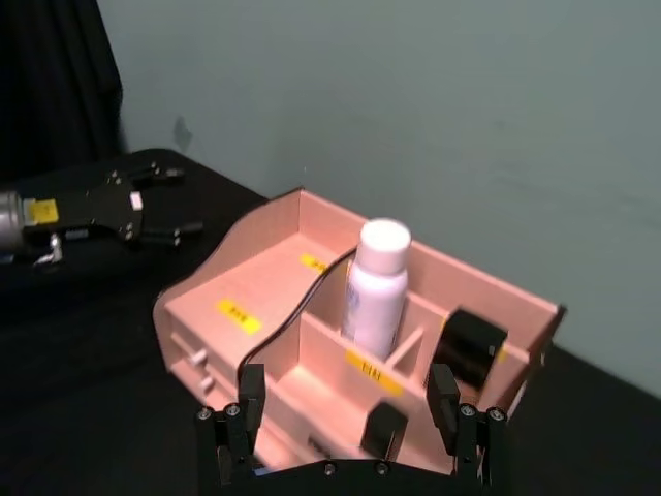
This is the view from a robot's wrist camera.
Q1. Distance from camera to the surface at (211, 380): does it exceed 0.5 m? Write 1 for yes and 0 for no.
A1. 0

